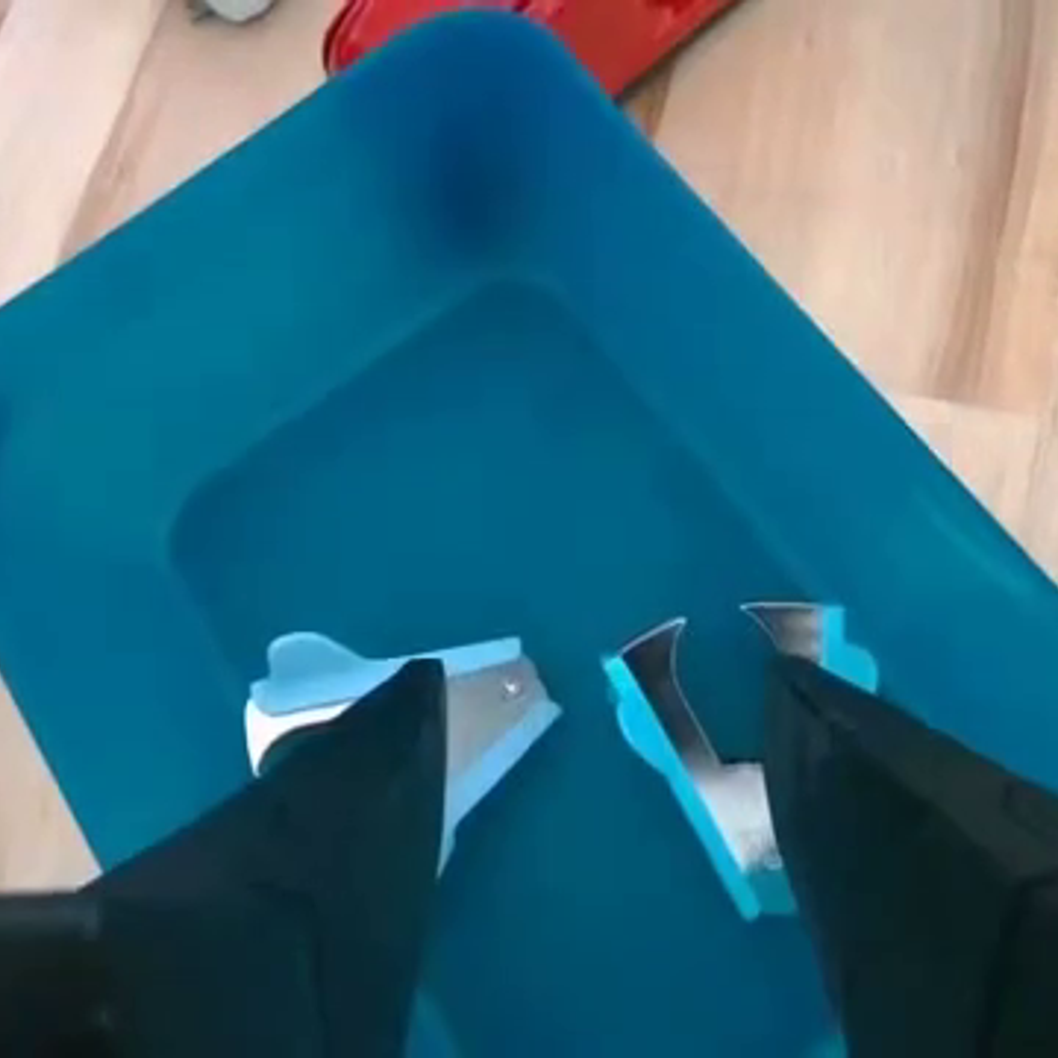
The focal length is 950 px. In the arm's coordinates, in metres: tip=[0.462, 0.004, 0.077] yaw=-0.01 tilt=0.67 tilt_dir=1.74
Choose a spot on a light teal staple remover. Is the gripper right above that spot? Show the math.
Light teal staple remover: pixel (715, 783)
Spot straight below the gripper: (631, 747)
Gap right in the picture ≈ 0.015 m
Gap up in the picture ≈ -0.007 m
Picture right, in the arm's axes = (cos(yaw), sin(yaw)) = (cos(-0.01), sin(-0.01)) = (1.000, -0.010)
Picture up, in the arm's axes = (-sin(yaw), cos(yaw)) = (0.010, 1.000)
Move = gap right * picture right + gap up * picture up = 0.015 * (1.000, -0.010) + (-0.007) * (0.010, 1.000) = (0.015, -0.007) m
New position = tip + move = (0.462, 0.004) + (0.015, -0.007) = (0.477, -0.003) m
Length of the move = sqrt(0.015^2 + (-0.007)^2) = 0.017 m
Lined up (within 0.02 m)? 0.017 < 0.02, so yes
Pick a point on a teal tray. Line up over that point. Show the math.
Teal tray: pixel (421, 401)
Spot straight below the gripper: (631, 747)
Gap right in the picture ≈ -0.045 m
Gap up in the picture ≈ 0.077 m
Picture right, in the arm's axes = (cos(yaw), sin(yaw)) = (cos(-0.01), sin(-0.01)) = (1.000, -0.010)
Picture up, in the arm's axes = (-sin(yaw), cos(yaw)) = (0.010, 1.000)
Move = gap right * picture right + gap up * picture up = -0.045 * (1.000, -0.010) + 0.077 * (0.010, 1.000) = (-0.044, 0.077) m
New position = tip + move = (0.462, 0.004) + (-0.044, 0.077) = (0.418, 0.081) m
Length of the move = sqrt((-0.044)^2 + 0.077^2) = 0.089 m
Lined up before the move (within 0.02 m)? 0.089 >= 0.02, so no
